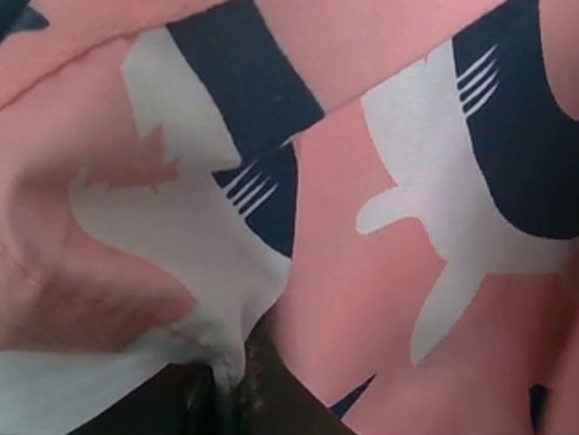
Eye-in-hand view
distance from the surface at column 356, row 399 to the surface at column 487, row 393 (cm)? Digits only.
4.5
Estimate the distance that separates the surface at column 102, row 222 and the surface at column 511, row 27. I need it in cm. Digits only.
9.5
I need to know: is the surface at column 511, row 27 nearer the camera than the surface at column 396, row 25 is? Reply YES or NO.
NO.
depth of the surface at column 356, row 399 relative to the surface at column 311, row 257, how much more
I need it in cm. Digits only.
3.0
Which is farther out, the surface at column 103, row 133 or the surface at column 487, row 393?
surface at column 487, row 393
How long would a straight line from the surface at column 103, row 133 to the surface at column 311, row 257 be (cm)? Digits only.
5.9
